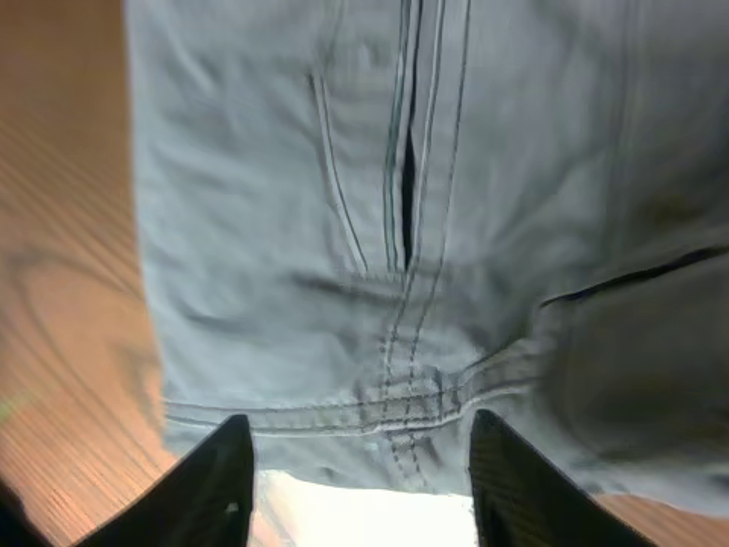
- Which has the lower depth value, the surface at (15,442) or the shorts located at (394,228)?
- the shorts located at (394,228)
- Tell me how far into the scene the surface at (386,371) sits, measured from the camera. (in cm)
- approximately 21.7 centimetres
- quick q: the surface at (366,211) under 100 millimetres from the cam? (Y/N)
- N
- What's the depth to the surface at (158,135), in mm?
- approximately 255 millimetres
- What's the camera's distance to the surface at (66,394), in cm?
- approximately 30.9 centimetres
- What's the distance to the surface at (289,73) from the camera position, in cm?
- approximately 22.1 centimetres
